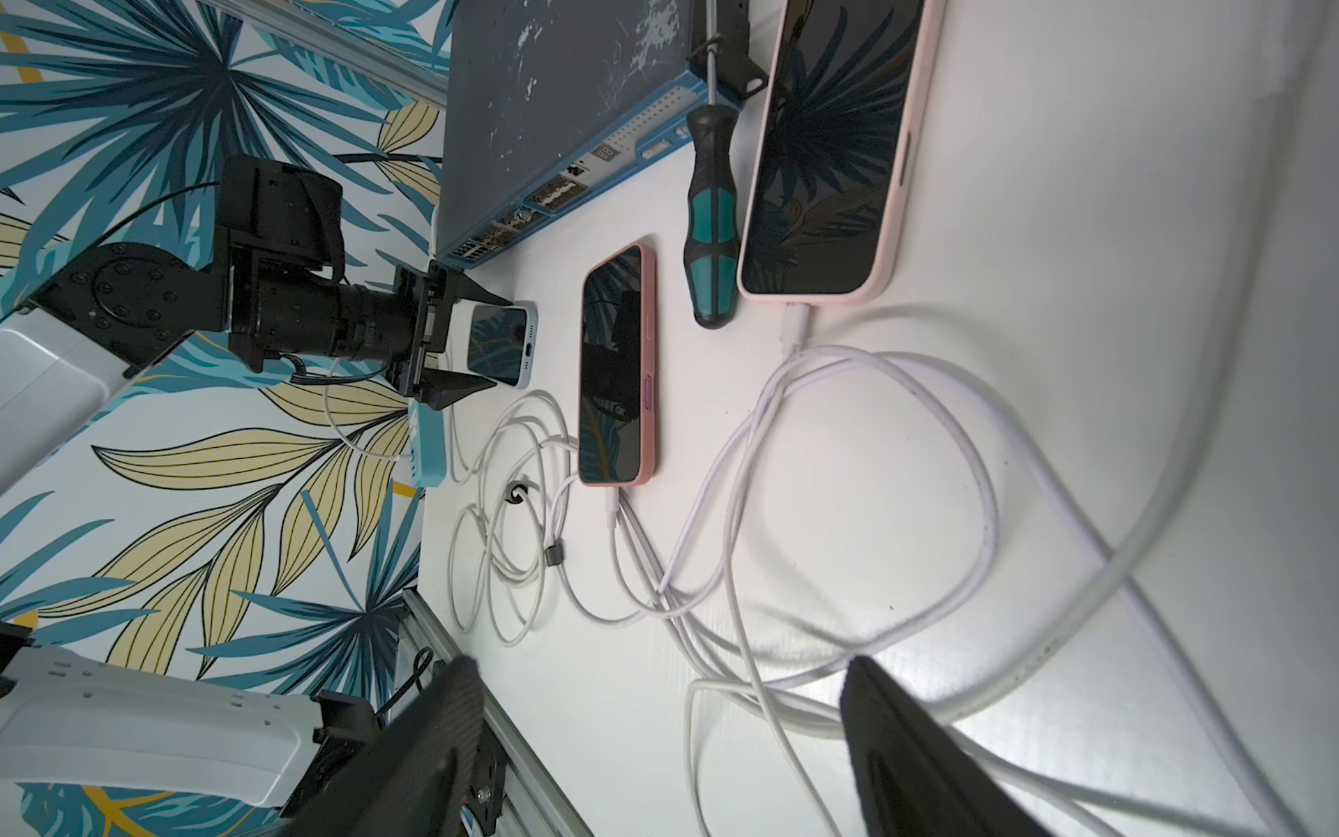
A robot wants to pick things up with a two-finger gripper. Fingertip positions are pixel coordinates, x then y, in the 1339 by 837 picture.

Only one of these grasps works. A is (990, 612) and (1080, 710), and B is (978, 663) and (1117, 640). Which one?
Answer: A

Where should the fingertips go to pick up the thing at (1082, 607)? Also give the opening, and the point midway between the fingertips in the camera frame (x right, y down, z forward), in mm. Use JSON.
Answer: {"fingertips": [[994, 617], [1084, 701]], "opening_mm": 28, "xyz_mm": [119, 72, 148]}

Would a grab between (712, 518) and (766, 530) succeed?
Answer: Yes

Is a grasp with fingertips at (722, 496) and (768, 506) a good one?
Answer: Yes

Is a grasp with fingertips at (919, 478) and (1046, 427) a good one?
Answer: Yes

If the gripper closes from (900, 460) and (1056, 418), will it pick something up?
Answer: Yes

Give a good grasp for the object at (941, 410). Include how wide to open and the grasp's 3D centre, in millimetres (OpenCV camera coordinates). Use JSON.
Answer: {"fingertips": [[928, 455], [1018, 425]], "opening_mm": 29, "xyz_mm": [108, 10, 162]}

